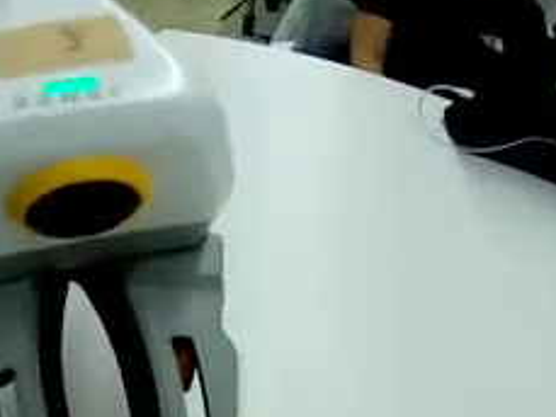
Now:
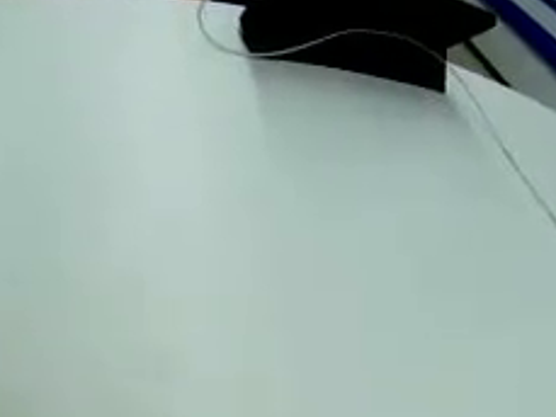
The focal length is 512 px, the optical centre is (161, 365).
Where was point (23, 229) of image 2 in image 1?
[315, 274]
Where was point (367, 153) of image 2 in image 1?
[549, 254]
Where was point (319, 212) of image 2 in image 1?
[523, 300]
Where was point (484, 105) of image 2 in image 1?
out of view
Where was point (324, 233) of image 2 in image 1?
[528, 319]
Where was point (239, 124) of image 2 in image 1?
[459, 214]
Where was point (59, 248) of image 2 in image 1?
[348, 297]
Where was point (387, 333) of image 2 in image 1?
out of view
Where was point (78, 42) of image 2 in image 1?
[316, 108]
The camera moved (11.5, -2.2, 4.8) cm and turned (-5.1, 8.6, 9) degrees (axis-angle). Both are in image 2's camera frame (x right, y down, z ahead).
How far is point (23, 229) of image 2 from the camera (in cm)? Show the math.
Match in image 1: (315, 274)
Lens distortion: too large to triangulate
Depth ≈ 27.0 cm
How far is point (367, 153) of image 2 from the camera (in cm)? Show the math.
Match in image 1: (549, 254)
Lens distortion: too large to triangulate
Depth ≈ 34.4 cm
